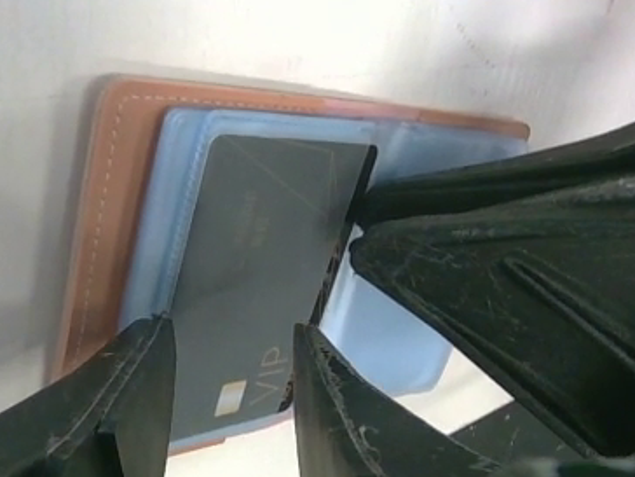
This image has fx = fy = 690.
Operator: Test item: indicate whether the black VIP card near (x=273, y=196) is located left or right of the gripper.
Robot: Right
Operator: Estimate how much forward motion is left before the fingertips draw even with the black VIP card. In centimeters, please.
Robot: 4 cm
